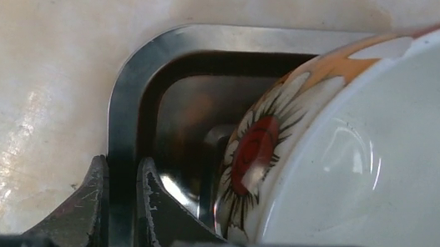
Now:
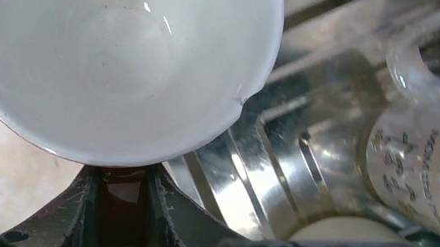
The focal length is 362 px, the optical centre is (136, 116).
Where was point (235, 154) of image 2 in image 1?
out of view
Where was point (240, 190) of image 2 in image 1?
out of view
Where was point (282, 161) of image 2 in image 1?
out of view
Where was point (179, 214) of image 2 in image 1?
on the gripper
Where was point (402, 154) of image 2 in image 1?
out of view
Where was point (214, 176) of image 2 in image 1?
out of view
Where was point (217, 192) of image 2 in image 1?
out of view
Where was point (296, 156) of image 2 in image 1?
out of view
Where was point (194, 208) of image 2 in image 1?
on the gripper
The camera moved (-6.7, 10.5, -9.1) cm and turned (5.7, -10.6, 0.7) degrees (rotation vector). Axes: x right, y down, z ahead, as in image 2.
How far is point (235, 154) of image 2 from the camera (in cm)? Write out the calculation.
Same point in image 1: out of view, so can't triangulate
Depth: about 24.6 cm
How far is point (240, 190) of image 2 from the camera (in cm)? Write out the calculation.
Same point in image 1: out of view, so can't triangulate
Depth: about 24.6 cm
